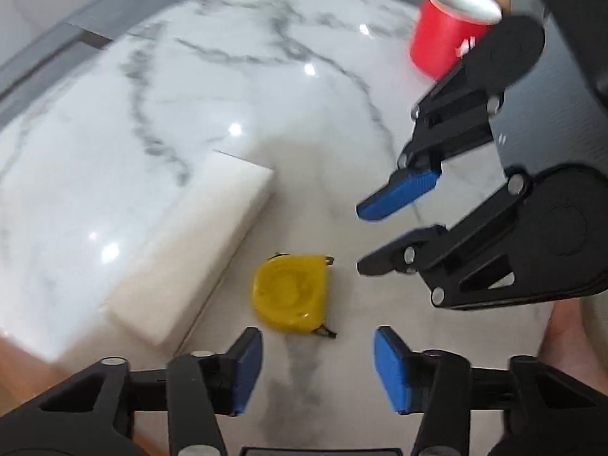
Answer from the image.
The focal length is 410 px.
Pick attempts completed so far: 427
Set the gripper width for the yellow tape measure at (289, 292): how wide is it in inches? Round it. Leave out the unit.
2
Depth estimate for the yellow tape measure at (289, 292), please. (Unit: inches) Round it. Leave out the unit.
9
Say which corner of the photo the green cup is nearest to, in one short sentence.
The cup is red rather than green, and it is nearest the top right corner.
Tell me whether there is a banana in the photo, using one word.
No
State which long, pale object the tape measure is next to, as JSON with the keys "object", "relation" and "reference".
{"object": "tape measure", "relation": "next to", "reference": "white box"}
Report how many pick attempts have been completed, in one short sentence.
So far, 427 pick attempts have been completed.
